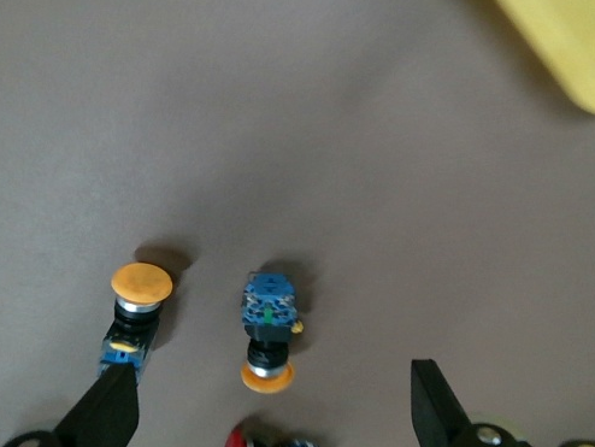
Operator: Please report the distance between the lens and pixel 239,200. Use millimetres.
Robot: roughly 305 mm
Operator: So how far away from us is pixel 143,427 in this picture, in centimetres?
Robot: roughly 39.6 cm
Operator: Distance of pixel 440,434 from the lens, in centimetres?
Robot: roughly 11.8 cm
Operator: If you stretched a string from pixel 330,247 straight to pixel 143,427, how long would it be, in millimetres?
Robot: roughly 227 mm
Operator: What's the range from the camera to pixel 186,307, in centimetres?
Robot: roughly 34.3 cm
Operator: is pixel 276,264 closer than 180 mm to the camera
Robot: no
